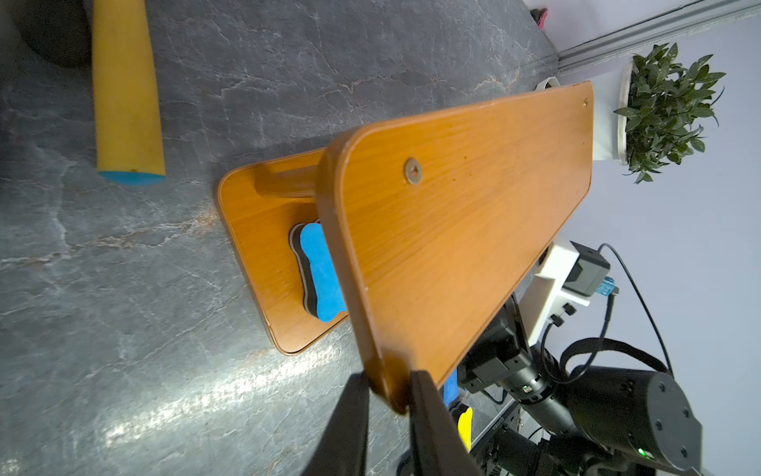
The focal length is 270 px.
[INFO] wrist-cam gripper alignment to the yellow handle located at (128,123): Left 12.1 cm; up 7.5 cm.
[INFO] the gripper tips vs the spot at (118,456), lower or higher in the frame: Higher.
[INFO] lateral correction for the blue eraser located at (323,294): Left.
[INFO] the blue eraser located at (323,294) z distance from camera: 19.5 cm.
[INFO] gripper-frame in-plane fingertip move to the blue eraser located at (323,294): Left 4.4 cm; down 3.6 cm.
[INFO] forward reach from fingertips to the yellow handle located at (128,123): 7.3 cm.
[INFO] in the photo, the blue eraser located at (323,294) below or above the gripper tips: Above.
